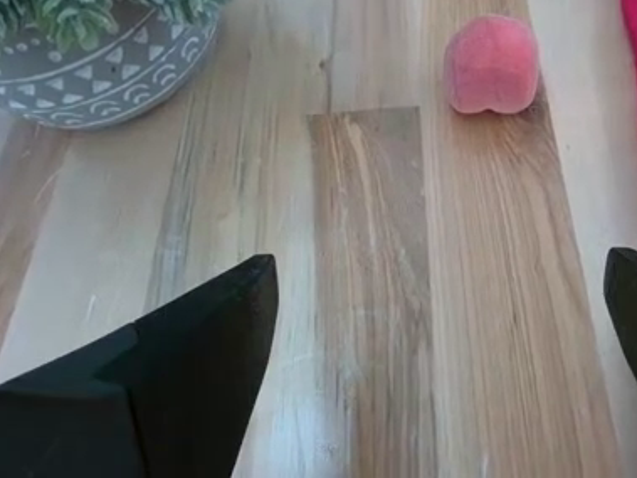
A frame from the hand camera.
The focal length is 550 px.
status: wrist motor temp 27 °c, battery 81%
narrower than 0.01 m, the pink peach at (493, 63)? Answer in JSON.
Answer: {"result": false}
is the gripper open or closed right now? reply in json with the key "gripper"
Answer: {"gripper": "open"}
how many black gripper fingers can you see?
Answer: two of them
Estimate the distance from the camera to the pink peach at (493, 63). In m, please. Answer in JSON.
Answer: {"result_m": 0.171}
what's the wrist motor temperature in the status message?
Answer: the wrist motor is at 27 °c.
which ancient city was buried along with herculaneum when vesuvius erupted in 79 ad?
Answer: it was pompeii.
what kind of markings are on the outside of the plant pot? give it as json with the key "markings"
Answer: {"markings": "white triangles, curved arcs and lines"}
